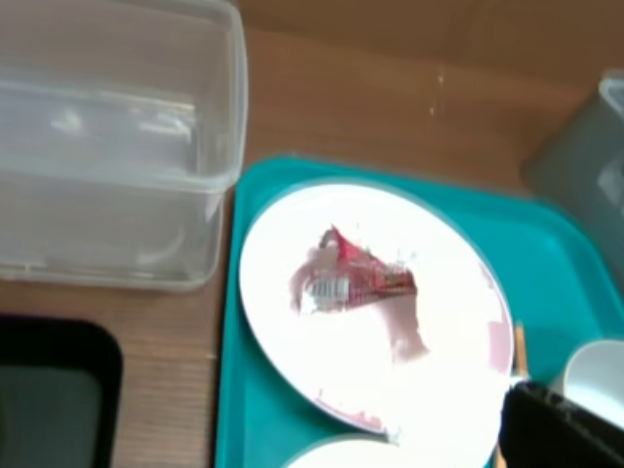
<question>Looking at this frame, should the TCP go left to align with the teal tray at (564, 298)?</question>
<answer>no</answer>
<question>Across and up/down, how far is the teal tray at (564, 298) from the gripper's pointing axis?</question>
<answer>24.0 cm to the right; 16.0 cm down</answer>
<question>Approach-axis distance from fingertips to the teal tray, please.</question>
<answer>26.1 cm</answer>
